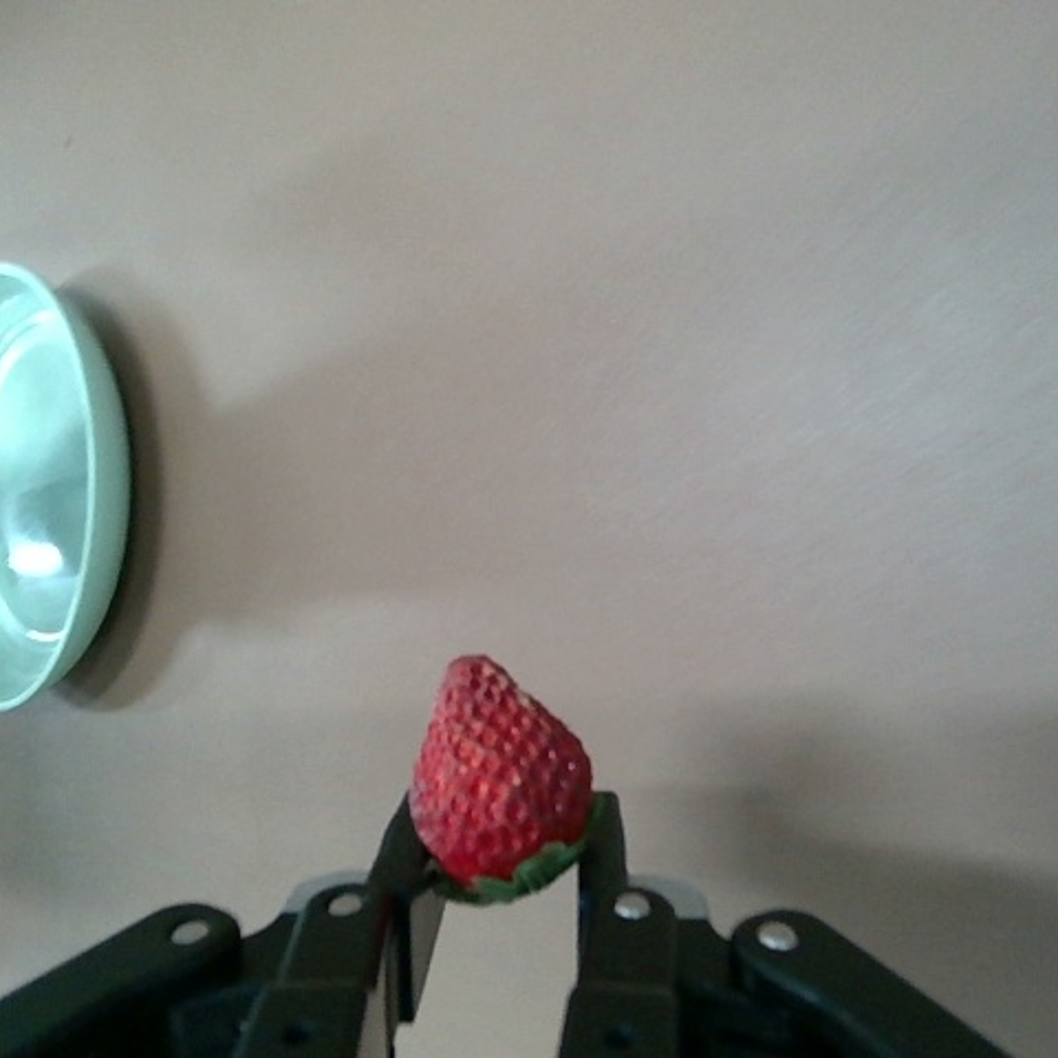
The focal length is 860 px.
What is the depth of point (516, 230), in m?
0.25
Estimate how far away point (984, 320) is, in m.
0.18
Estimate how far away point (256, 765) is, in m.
0.32
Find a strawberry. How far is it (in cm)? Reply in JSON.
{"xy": [501, 792], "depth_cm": 12.8}
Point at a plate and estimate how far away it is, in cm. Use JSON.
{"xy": [16, 419], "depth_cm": 40.7}
